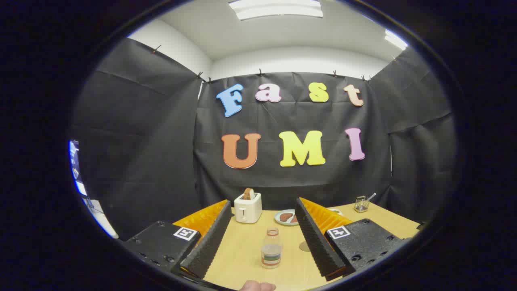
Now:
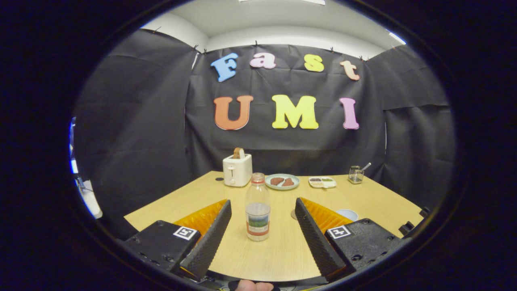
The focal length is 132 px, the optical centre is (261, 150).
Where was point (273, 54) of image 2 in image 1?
[278, 85]
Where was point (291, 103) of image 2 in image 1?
[298, 140]
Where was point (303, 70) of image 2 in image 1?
[309, 102]
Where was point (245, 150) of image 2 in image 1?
[255, 189]
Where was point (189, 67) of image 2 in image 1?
[194, 98]
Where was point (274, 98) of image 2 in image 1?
[281, 135]
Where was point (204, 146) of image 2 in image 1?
[213, 182]
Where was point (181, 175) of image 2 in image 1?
[191, 208]
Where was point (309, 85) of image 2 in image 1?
[315, 118]
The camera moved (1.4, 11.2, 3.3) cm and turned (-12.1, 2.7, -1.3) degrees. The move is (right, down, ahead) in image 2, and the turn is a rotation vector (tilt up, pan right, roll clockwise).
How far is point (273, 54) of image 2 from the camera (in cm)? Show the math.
Match in image 1: (278, 85)
Lens distortion: too large to triangulate
Depth by eye ~ 92.7 cm
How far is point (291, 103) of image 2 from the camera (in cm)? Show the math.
Match in image 1: (298, 140)
Lens distortion: too large to triangulate
Depth by eye ~ 93.8 cm
